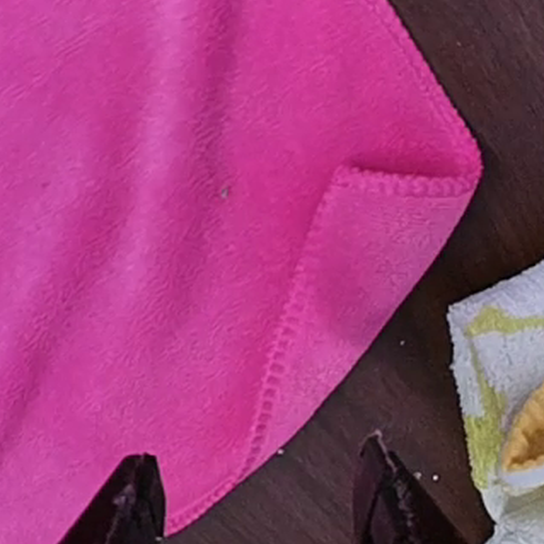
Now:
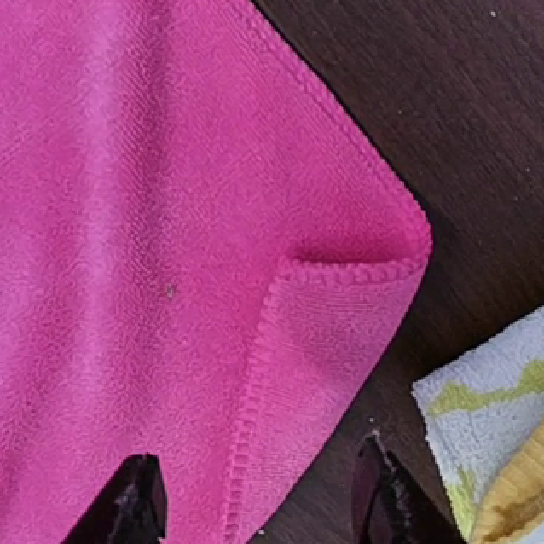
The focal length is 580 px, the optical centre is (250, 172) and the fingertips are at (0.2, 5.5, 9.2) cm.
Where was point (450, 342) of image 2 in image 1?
[485, 271]
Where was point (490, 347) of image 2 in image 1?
[524, 278]
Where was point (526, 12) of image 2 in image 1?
out of view
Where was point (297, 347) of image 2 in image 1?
[348, 254]
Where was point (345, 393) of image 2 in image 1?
[387, 306]
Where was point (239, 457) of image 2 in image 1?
[275, 367]
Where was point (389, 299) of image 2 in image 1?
[441, 214]
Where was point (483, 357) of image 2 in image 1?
[518, 286]
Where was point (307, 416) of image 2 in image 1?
[348, 328]
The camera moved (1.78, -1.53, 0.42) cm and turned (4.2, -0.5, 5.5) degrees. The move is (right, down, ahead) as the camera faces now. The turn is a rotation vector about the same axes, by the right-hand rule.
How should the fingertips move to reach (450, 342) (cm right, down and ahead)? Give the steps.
Match in image 1: (485, 271)
Lens distortion: significant, but it mostly cancels in the depth
Without the rotation = (485, 271) rotated by (-4.2, 0.5, -5.5) degrees = (505, 292)
Disparity in x = 505 − 450 = 55 px
Pixels from centre = 505 − 250 = 255 px
Depth = (focal length × move right − pixels from centre × move ahead) / disparity = (580 × 1.78 − 255 × 0.42) / 55 = (1032.4 − 107.1) / 55 = 925.3 / 55 = 16.8 cm
Right of the camera ≈ 6.2 cm
Down from the camera ≈ 5.3 cm
Offset = (right, down, depth) − fingertips = (6.2, 5.3, 16.8) − (0.2, 5.5, 9.2) = (6.0, -0.2, 7.6) cm
Between the fingers? no
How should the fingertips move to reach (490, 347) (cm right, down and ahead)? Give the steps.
Match in image 1: (524, 278)
Lens distortion: too large to triangulate
Depth by eye ≈ 15.2 cm
Right of the camera ≈ 6.9 cm
Down from the camera ≈ 5.0 cm
Offset = (right, down, depth) − fingertips = (6.9, 5.0, 15.2) − (0.2, 5.5, 9.2) = (6.7, -0.5, 6.0) cm
Between the fingers? no
